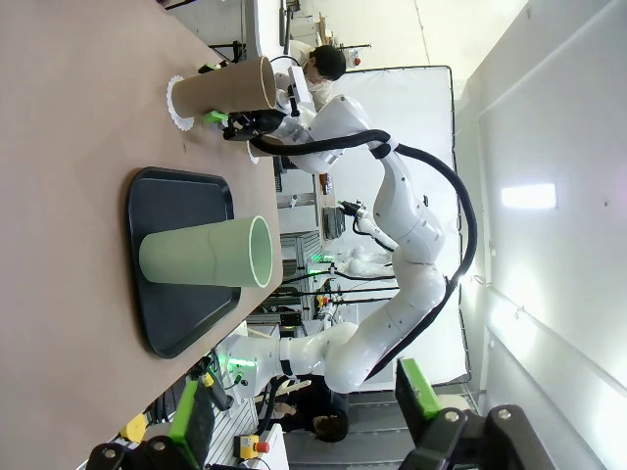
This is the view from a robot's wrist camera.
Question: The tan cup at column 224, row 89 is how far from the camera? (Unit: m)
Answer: 0.488 m

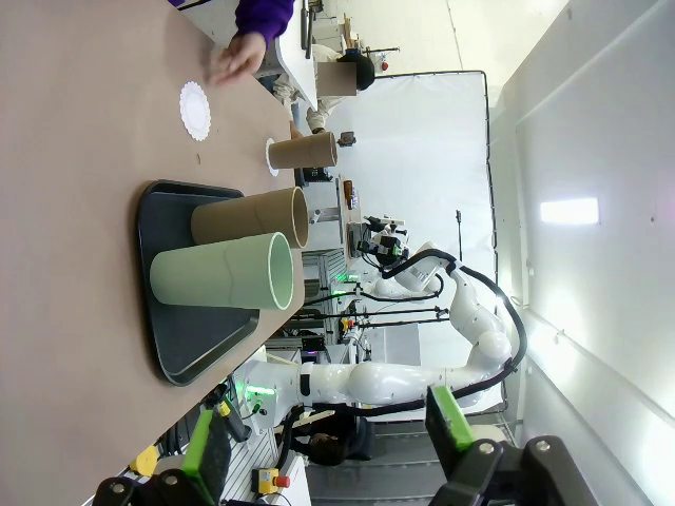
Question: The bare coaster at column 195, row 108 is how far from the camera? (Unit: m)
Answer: 0.539 m

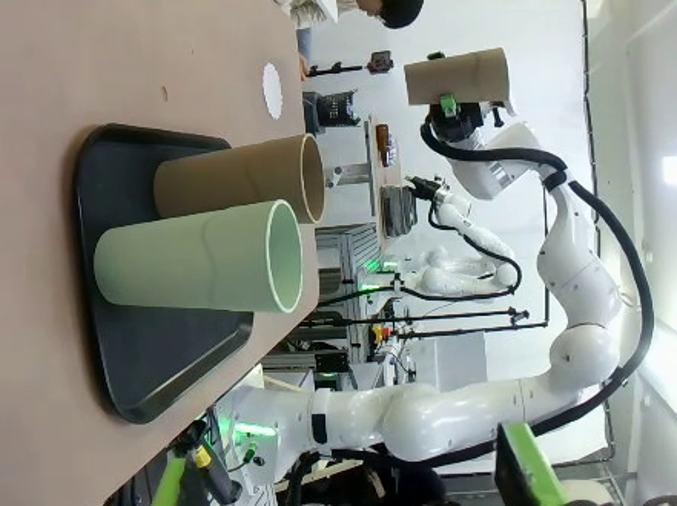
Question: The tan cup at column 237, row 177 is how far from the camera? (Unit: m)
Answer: 0.503 m

